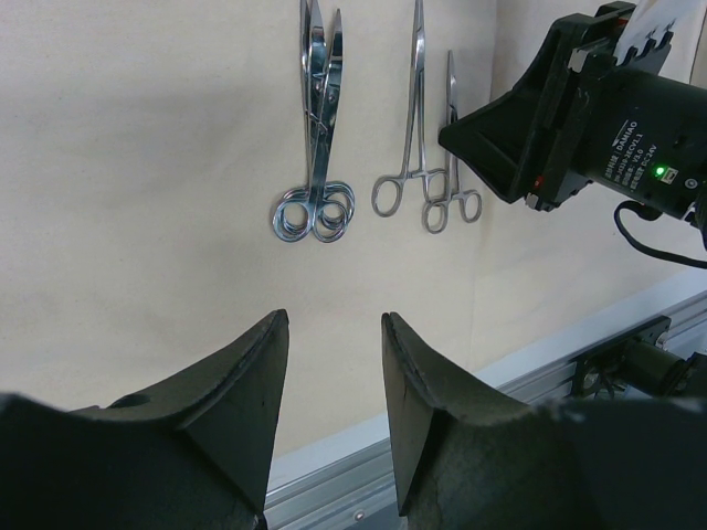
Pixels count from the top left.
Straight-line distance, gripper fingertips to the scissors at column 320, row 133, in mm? 149
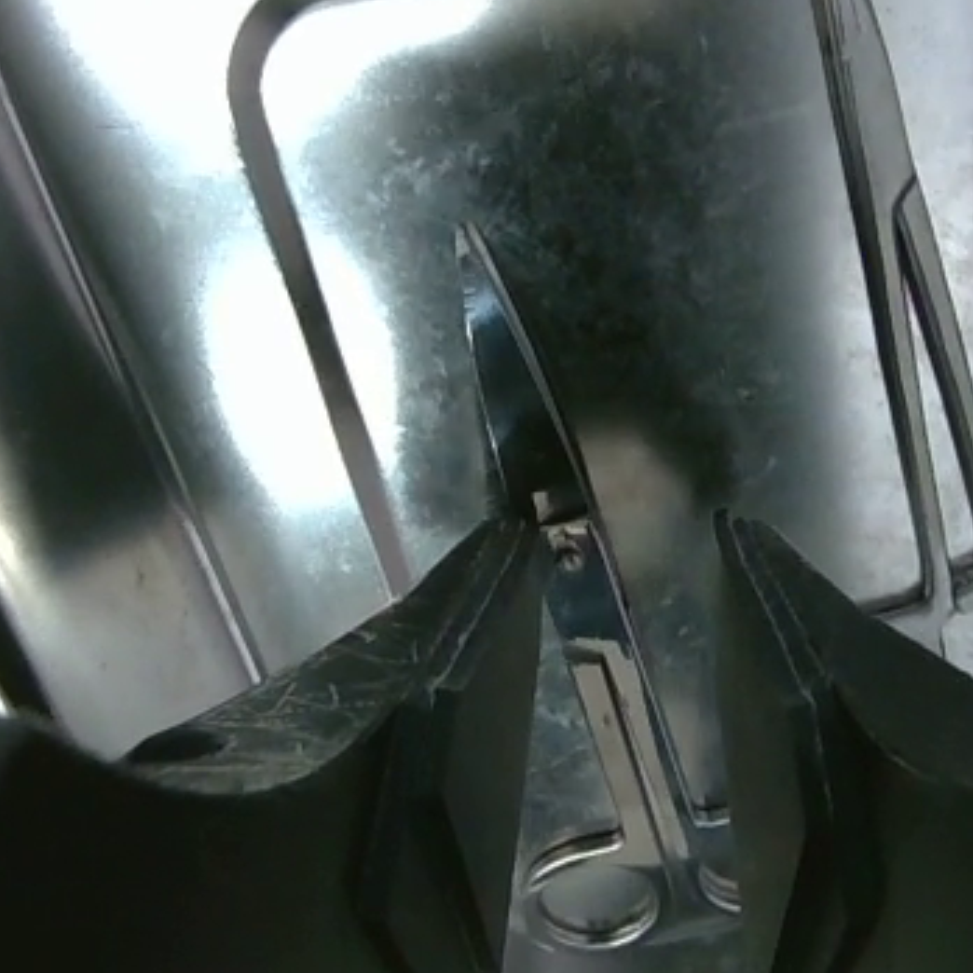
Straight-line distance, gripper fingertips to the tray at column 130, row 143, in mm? 76
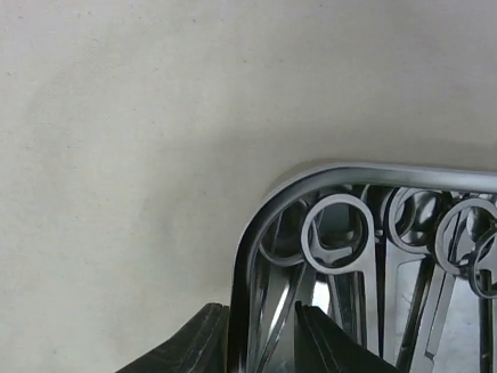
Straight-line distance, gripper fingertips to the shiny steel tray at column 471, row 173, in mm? 86
